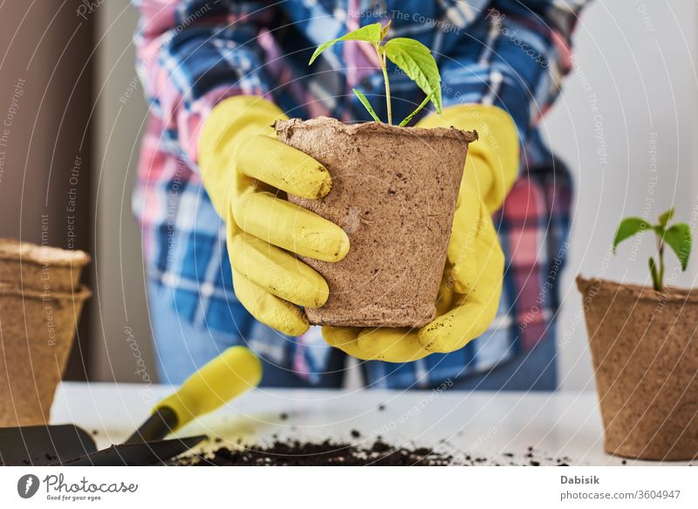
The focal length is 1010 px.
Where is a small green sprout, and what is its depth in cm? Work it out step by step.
Position in the image: (403, 60)
Opposite edges: (347, 34), (440, 95)
Size in pixels = √((440 - 347)² + (95 - 34)²) = 111 px
Physical size ≈ 5.2 cm
Depth = focal length · physical size / size in pixels = 1010 · 5.2 / 111 = 47.3 cm
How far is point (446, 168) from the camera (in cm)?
46.9
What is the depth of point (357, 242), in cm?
46.9
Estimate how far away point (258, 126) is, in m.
0.617
